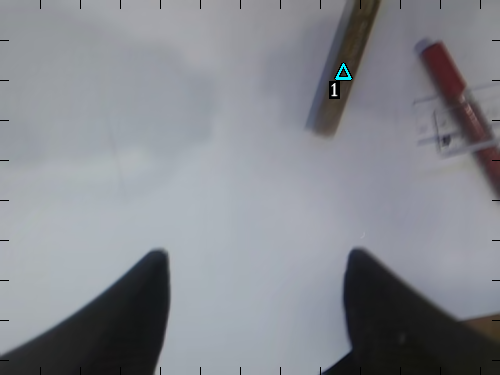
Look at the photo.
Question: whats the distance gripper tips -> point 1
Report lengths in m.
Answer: approximately 0.151 m

